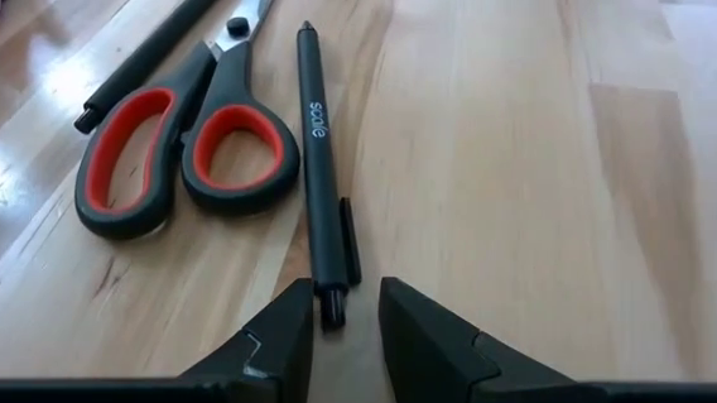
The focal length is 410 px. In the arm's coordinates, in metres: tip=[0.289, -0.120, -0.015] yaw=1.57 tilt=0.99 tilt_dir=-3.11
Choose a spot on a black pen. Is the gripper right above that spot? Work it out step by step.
Black pen: at (317, 149)
Going straight down, the gripper lands at: (354, 299)
Gap right in the image ~ -0.010 m
Gap up in the image ~ 0.052 m
Image right, in the arm's axes = (cos(yaw), sin(yaw)) = (cos(1.57), sin(1.57)) = (0.001, 1.000)
Image up, in the arm's axes = (-sin(yaw), cos(yaw)) = (-1.000, 0.001)
Move = gap right * image right + gap up * image up = -0.010 * (0.001, 1.000) + 0.052 * (-1.000, 0.001) = (-0.052, -0.010) m
Target = tip + move = (0.289, -0.120) + (-0.052, -0.010) = (0.237, -0.130) m
Distance to move = sqrt((-0.052)**2 + (-0.010)**2) = 0.053 m
Lined up (within 0.02 m)? 0.053 >= 0.02, so no
